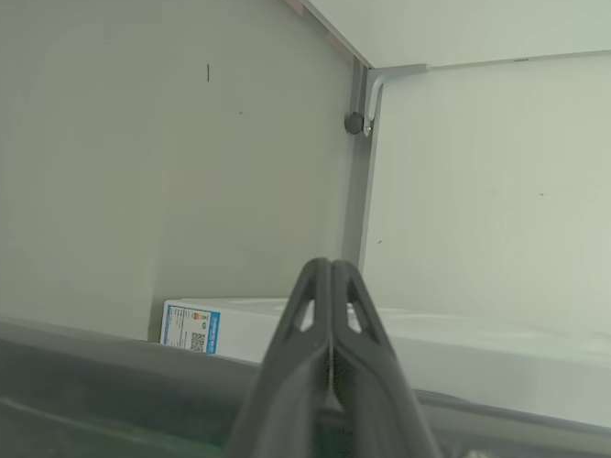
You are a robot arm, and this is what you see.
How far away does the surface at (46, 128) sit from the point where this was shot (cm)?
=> ~51 cm
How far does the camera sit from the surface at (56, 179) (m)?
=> ~0.52 m
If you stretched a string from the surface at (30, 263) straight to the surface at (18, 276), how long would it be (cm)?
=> ~2 cm
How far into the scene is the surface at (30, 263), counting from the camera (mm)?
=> ~508 mm
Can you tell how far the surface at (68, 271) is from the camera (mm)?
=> ~546 mm
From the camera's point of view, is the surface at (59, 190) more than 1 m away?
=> no
